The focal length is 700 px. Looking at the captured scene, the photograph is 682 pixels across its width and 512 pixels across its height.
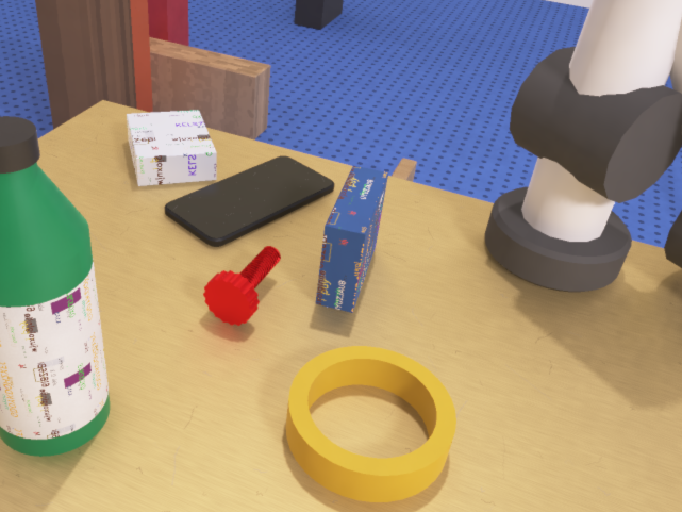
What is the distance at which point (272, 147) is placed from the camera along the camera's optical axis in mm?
707

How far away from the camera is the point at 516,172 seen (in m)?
2.628

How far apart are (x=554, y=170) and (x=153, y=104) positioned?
2358 millimetres

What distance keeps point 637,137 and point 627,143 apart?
1.0cm

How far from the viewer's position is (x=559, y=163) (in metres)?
0.532

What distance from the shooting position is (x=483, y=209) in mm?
654

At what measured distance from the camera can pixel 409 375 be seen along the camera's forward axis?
1.440ft

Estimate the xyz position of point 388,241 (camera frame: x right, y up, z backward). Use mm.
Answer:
(40, 13, -595)

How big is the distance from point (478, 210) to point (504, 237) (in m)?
0.088

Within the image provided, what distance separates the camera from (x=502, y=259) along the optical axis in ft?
1.887

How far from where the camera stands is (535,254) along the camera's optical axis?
55.1cm

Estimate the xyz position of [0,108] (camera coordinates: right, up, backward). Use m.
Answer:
(-1.311, 0.571, -2.609)

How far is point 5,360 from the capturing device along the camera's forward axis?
0.338m

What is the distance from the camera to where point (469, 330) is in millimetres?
514

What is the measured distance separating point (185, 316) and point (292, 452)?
13.6cm

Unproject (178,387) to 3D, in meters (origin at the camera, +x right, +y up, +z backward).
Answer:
(-0.103, -0.083, -0.435)
